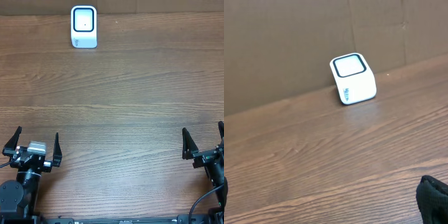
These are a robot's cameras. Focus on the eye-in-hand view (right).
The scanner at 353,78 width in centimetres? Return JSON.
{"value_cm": 9}
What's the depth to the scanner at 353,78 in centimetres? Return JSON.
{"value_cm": 48}
